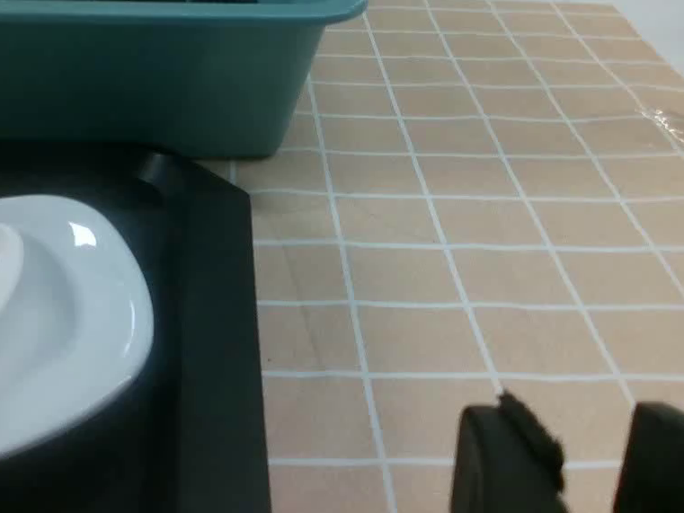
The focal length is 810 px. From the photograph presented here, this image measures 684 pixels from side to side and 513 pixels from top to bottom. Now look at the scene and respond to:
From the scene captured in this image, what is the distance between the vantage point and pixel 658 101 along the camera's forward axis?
0.524 metres

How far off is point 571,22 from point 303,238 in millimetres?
338

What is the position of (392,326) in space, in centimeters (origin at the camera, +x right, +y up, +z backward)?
(2.1, -2.9, -34.1)

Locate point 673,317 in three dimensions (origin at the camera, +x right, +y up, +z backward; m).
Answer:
(0.141, -0.026, -0.365)

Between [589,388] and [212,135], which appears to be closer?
[589,388]

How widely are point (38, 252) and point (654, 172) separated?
0.326 meters

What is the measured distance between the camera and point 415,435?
0.299 metres

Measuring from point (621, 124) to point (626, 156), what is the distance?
0.121 ft

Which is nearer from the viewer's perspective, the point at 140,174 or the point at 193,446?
the point at 193,446

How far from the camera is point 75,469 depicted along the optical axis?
26.6 cm

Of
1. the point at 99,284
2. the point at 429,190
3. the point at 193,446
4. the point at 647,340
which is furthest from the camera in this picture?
the point at 429,190

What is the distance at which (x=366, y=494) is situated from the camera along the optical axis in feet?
0.910

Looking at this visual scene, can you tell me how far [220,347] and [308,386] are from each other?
0.158 ft

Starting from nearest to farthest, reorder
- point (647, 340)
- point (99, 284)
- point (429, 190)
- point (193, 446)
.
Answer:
point (193, 446), point (99, 284), point (647, 340), point (429, 190)

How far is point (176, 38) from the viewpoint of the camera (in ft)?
1.151

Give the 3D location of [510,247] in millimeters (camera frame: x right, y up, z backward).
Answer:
(79, 4, -393)

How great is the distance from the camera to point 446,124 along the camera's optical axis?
478mm

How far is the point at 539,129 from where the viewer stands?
1.588 feet

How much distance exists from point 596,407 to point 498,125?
0.211 metres

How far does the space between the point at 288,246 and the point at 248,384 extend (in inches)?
4.66

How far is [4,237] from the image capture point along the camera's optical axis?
30.4 cm

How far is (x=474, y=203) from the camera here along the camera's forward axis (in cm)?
41.8

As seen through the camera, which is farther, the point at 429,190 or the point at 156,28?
the point at 429,190
